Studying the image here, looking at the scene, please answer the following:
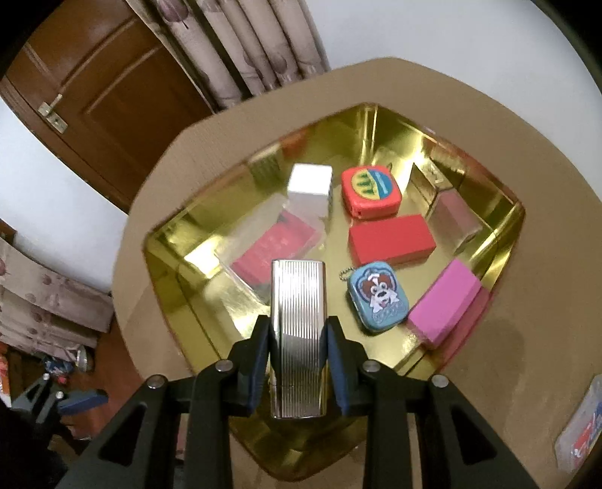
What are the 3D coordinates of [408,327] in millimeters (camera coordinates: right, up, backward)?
(90, -57, -172)

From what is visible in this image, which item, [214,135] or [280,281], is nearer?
[280,281]

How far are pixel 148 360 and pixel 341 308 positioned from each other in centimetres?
27.4

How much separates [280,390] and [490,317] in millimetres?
189

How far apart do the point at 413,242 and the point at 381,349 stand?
0.10 m

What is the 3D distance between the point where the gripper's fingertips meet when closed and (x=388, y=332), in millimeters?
90

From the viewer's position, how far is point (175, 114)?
750 millimetres

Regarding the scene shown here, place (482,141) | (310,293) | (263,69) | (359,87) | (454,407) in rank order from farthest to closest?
(263,69) → (359,87) → (482,141) → (310,293) → (454,407)

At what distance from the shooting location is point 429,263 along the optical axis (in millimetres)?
191

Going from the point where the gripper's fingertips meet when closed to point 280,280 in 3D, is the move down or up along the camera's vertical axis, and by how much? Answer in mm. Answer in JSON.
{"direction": "up", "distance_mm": 26}

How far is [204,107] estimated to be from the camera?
80.9 centimetres

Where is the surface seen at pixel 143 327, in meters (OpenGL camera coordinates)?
(-0.234, -0.101, -0.273)

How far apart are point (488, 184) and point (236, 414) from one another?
0.24 meters

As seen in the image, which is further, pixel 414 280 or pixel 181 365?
pixel 181 365

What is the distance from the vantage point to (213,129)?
0.41 metres

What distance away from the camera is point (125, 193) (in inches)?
33.69

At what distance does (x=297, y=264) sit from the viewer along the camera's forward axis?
121mm

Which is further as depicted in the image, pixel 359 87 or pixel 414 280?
pixel 359 87

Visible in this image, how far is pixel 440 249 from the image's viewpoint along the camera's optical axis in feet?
0.63

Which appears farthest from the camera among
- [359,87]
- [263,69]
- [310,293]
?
[263,69]

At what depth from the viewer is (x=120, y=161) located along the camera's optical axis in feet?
2.38

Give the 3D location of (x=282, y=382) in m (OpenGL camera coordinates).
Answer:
(-0.009, -0.061, -0.101)

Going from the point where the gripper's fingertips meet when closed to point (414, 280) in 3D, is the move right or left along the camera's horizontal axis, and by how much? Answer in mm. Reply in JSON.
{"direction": "right", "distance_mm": 101}

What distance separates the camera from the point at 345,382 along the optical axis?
7.0cm

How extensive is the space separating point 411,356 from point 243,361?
0.15 metres

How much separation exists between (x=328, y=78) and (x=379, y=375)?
55.4cm

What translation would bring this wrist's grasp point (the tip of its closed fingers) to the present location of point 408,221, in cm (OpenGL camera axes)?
(9.7, 7.1, -6.2)
